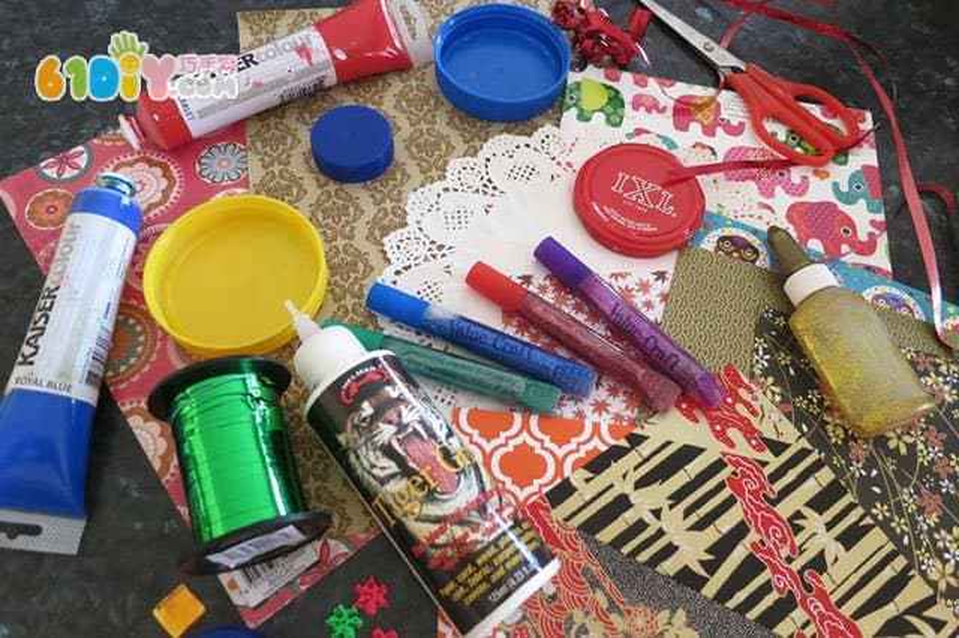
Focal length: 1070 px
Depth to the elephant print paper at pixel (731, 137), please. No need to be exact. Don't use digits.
fifty-two centimetres
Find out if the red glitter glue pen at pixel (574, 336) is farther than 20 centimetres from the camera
yes
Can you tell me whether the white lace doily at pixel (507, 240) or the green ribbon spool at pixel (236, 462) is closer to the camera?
the green ribbon spool
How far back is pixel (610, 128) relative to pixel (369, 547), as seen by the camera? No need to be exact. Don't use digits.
nine centimetres
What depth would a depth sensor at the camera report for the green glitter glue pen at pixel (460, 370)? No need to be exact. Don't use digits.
forty-four centimetres
